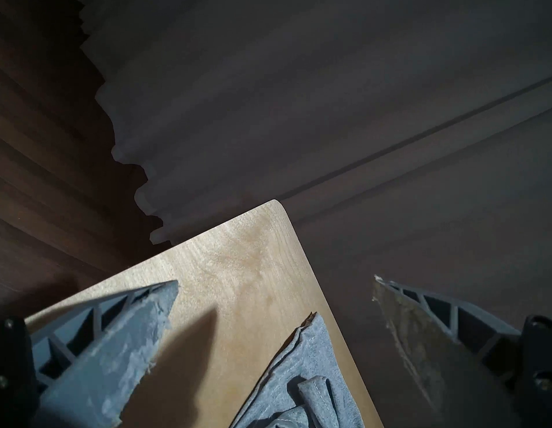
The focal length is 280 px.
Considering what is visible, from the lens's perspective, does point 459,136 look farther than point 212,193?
No

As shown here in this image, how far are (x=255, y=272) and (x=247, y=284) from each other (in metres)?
0.016

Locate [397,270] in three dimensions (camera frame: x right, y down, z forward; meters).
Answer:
(0.356, 0.168, 0.807)

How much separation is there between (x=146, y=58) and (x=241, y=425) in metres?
1.130

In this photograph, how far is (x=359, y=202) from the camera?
80.0cm

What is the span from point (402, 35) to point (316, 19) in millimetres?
237

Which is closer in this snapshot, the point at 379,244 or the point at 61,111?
the point at 379,244

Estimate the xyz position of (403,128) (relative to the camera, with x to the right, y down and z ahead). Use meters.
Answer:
(0.336, -0.226, 0.711)

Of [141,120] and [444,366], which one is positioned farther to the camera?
[141,120]

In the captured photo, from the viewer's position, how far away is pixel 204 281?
0.177 meters

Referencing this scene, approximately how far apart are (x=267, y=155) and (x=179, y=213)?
41.5 cm

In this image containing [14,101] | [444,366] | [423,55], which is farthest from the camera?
[14,101]

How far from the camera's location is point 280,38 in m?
0.769

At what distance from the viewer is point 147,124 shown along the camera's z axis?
1.000 meters

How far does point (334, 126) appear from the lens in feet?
2.533

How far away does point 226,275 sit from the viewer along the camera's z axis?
19.7cm

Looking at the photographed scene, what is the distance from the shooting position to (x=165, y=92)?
94.0cm

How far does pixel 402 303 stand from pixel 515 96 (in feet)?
2.715

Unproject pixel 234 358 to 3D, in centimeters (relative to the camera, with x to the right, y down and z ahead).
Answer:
(-2.6, 9.1, 17.3)

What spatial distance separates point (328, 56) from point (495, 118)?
0.466 meters

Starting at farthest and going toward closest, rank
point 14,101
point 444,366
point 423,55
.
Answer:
point 14,101 > point 423,55 > point 444,366

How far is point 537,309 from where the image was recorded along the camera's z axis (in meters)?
0.679

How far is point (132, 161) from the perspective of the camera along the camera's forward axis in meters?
1.072
